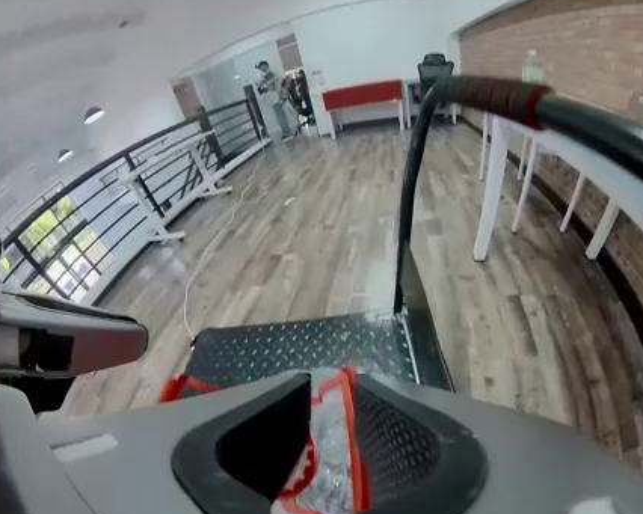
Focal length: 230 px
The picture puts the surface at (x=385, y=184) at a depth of 1.8 meters.
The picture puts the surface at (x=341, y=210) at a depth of 1.7 meters.
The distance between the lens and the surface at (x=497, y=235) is 1.1 meters.
